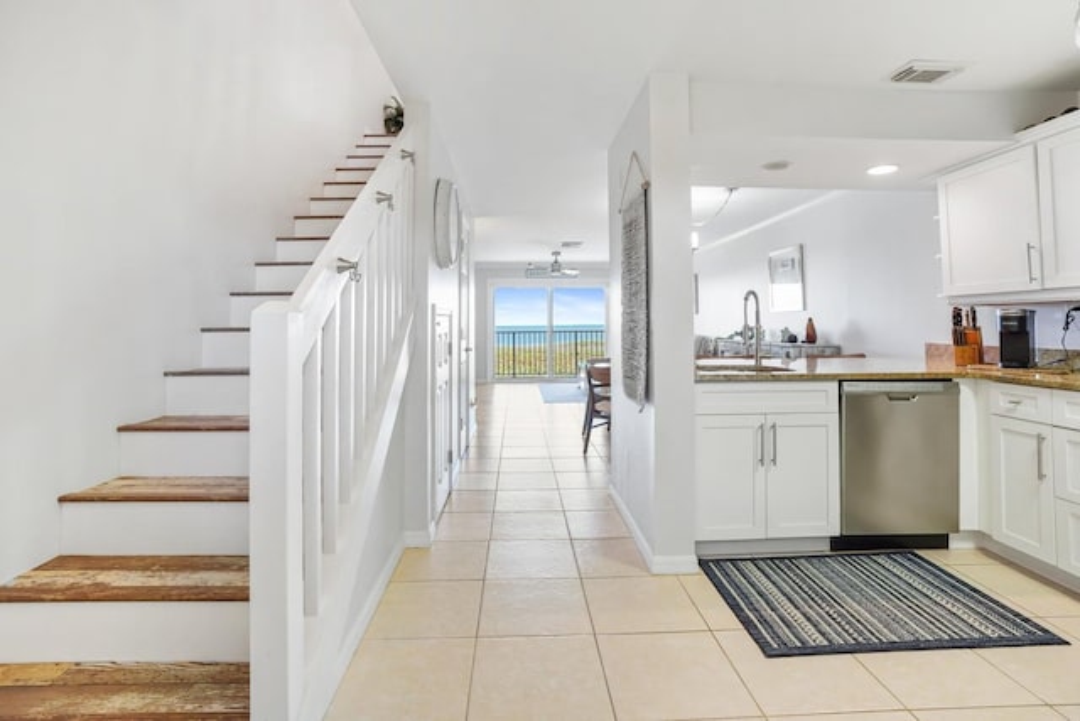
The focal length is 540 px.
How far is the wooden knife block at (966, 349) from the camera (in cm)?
313.9
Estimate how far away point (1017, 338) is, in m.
2.912
